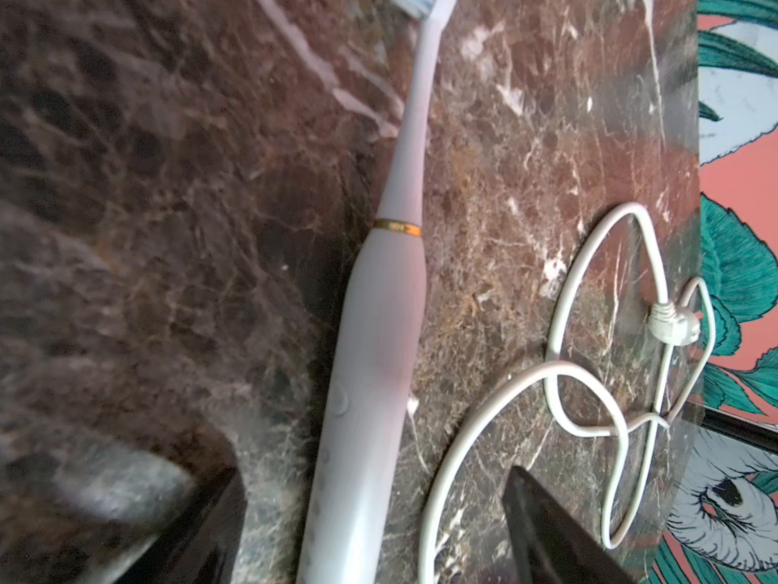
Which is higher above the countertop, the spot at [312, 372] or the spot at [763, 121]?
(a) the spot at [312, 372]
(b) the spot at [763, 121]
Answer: b
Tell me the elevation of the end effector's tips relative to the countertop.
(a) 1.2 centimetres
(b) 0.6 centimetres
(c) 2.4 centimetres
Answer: c
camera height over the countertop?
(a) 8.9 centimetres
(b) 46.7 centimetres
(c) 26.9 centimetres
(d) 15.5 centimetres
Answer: a
